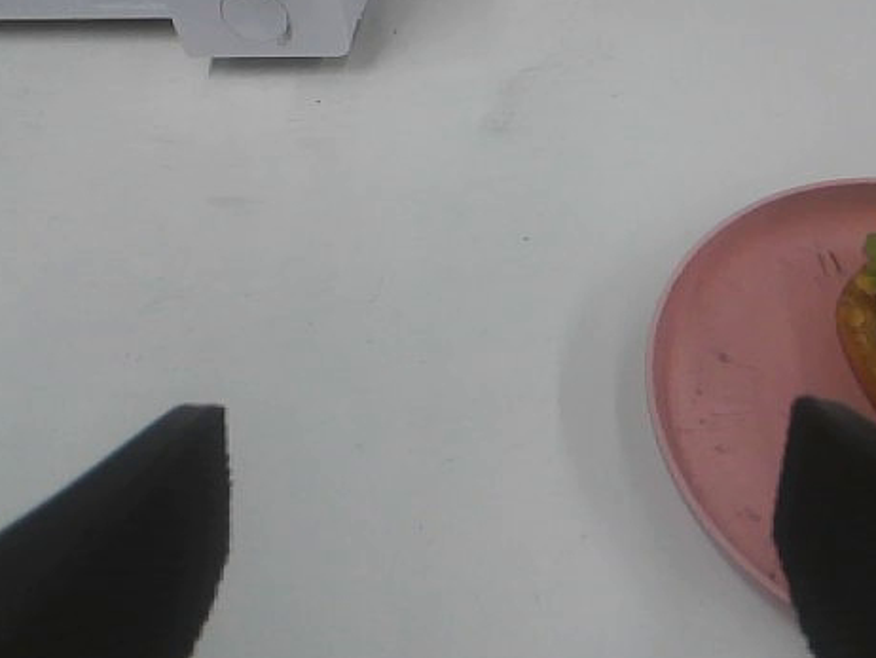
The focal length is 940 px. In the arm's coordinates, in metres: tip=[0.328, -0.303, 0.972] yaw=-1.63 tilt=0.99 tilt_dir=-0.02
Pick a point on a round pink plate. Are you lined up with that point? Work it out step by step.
Round pink plate: pixel (749, 357)
Where the gripper would land if lowered vertically: below the image
Offset right in the image ~ 0.097 m
Offset up in the image ~ 0.142 m
Image right, in the arm's axes = (cos(yaw), sin(yaw)) = (cos(-1.63), sin(-1.63)) = (-0.059, -0.998)
Image up, in the arm's axes = (-sin(yaw), cos(yaw)) = (0.998, -0.059)
Move = offset right * image right + offset up * image up = 0.097 * (-0.059, -0.998) + 0.142 * (0.998, -0.059) = (0.136, -0.105) m
Target = tip + move = (0.328, -0.303) + (0.136, -0.105) = (0.464, -0.408) m
Length of the move = sqrt(0.136**2 + (-0.105)**2) = 0.172 m
Lined up (within 0.02 m)? 0.172 >= 0.02, so no
